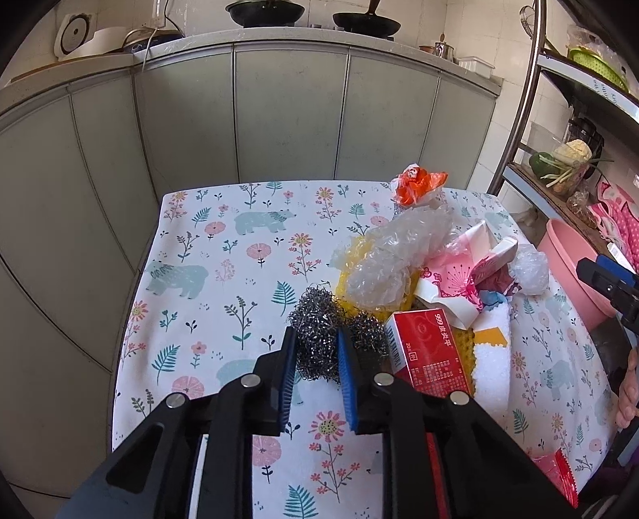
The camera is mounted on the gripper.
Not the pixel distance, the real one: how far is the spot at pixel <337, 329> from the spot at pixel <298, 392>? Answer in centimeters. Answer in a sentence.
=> The estimated distance from the spot at pixel <298, 392> to the spot at pixel <337, 329> is 5.4 cm.
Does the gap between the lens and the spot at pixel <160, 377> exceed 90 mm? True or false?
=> true
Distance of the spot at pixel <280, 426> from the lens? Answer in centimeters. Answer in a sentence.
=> In camera coordinates, the spot at pixel <280, 426> has a depth of 6.4 cm.
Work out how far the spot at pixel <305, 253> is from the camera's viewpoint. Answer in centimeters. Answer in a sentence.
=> Along the camera's viewing axis, the spot at pixel <305, 253> is 22.7 cm out.
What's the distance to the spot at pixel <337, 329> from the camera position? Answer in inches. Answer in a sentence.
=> The distance between the lens and the spot at pixel <337, 329> is 5.0 in.
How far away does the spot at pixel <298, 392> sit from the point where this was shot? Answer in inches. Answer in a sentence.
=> The camera sees the spot at pixel <298, 392> at a depth of 5.5 in.
